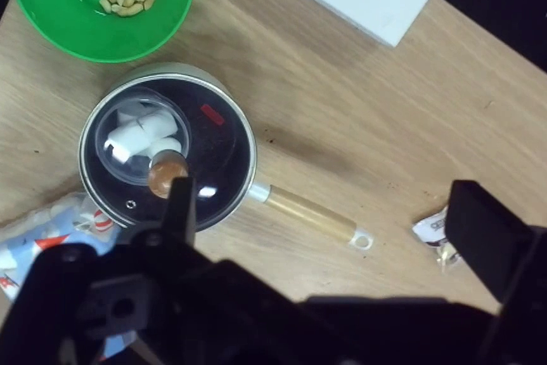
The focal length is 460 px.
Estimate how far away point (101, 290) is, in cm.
10.7
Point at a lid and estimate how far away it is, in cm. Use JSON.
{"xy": [171, 113], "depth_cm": 44.0}
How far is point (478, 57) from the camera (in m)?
0.54
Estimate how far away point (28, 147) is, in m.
0.50
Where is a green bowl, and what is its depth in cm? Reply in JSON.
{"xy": [101, 37], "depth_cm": 44.1}
